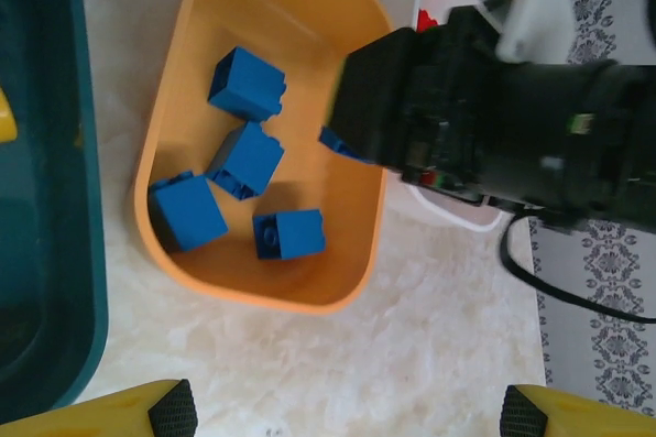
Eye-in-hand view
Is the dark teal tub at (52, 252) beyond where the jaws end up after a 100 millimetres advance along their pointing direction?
yep

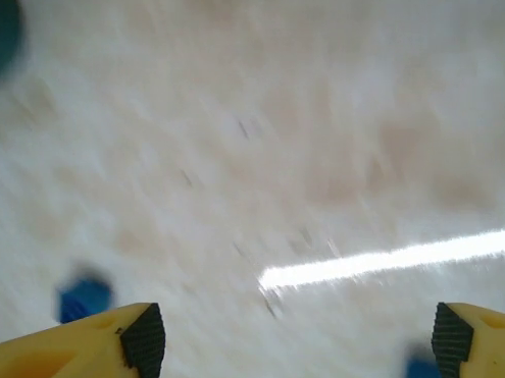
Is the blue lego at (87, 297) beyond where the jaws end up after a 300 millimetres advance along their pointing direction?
nope

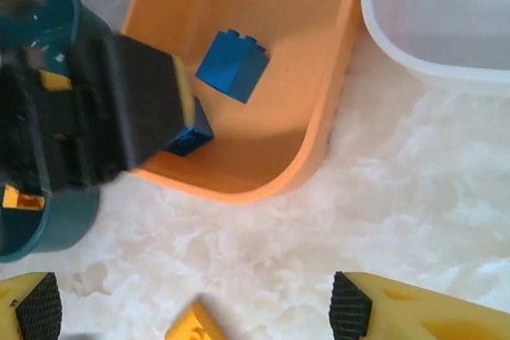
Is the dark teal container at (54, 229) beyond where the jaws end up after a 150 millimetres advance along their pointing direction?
yep

